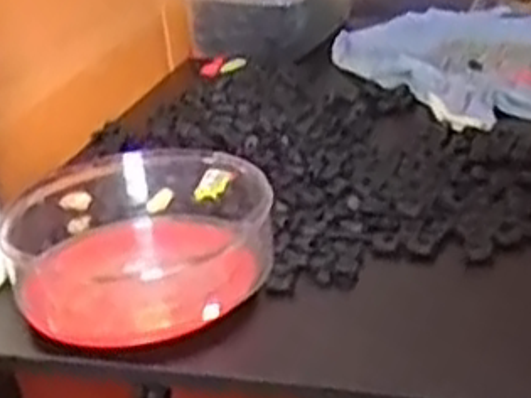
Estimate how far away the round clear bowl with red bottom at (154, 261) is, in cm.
83.4
